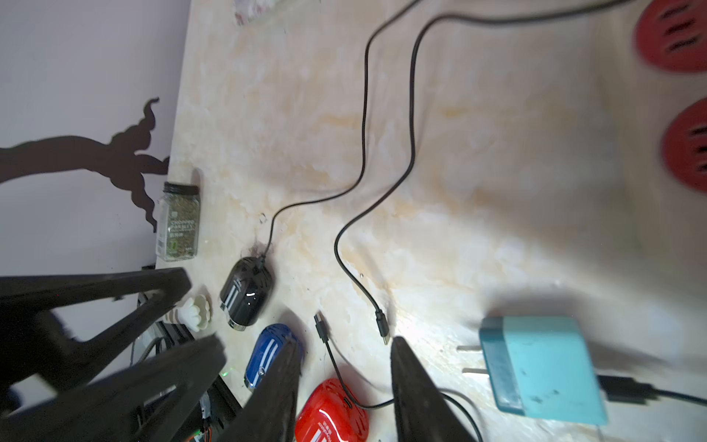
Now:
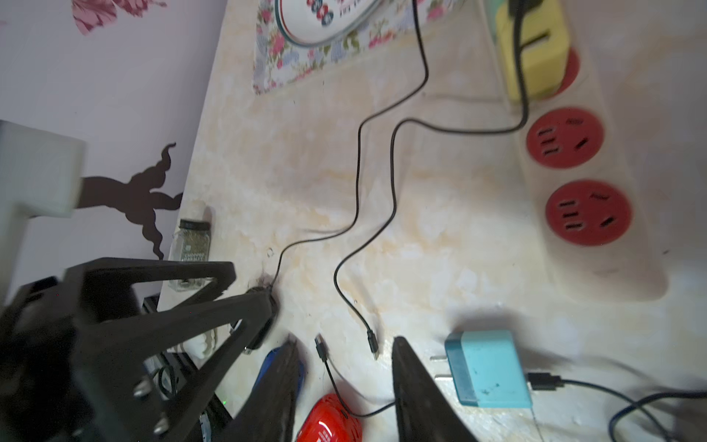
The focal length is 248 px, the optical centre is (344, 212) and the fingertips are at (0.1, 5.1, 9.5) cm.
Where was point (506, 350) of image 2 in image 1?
[571, 347]
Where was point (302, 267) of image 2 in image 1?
[298, 234]
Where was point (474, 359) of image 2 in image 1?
[523, 356]
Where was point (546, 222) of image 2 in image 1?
[660, 163]
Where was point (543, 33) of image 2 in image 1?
out of view
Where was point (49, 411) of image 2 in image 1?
out of view
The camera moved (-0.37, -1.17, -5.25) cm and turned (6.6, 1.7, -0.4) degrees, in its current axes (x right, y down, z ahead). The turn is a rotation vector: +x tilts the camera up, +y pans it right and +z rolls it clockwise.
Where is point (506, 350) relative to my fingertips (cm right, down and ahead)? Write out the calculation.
Same point in image 1: (571, 347)
Lens distortion: small
Without the rotation = (571, 347) rotated by (-6.6, -1.7, 0.4) degrees = (573, 384)
Parallax in x = 573 - 506 = 67 px
Pixels from centre = 573 - 344 = 229 px
Depth = (focal length × move right - pixels from centre × move ahead) / parallax = (248 × (-0.37) - 229 × (-5.25)) / 67 = (-91.76 - (-1202.25)) / 67 = 1110.49 / 67 = 16.6 cm
Right of the camera ≈ 10.9 cm
Down from the camera ≈ 8.6 cm
Offset = (right, down, depth) - fingertips = (10.9, 8.6, 16.6) - (0.1, 5.1, 9.5) = (10.8, 3.5, 7.1) cm
Is that point where the fingertips would close? no
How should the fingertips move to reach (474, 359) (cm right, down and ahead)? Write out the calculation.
Same point in image 1: (523, 356)
Lens distortion: small
Without the rotation = (523, 356) rotated by (-6.6, -1.7, 0.4) degrees = (524, 395)
Parallax in x = 524 - 474 = 50 px
Pixels from centre = 524 - 344 = 180 px
Depth = (focal length × move right - pixels from centre × move ahead) / parallax = (248 × (-0.37) - 180 × (-5.25)) / 50 = (-91.76 - (-945)) / 50 = 853.24 / 50 = 17.1 cm
Right of the camera ≈ 9.0 cm
Down from the camera ≈ 9.4 cm
Offset = (right, down, depth) - fingertips = (9.0, 9.4, 17.1) - (0.1, 5.1, 9.5) = (8.9, 4.3, 7.6) cm
Is that point where the fingertips would close? no
